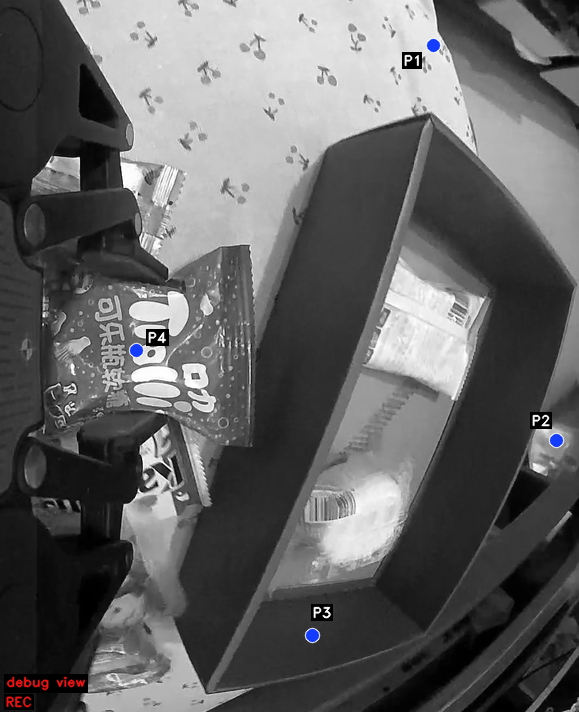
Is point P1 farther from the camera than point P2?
no
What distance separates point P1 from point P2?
I get 85.6 centimetres.
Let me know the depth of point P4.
I'd say 13.1 centimetres.
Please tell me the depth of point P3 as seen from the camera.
I'd estimate 22.3 centimetres.
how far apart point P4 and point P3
About 21.7 centimetres, straight-line.
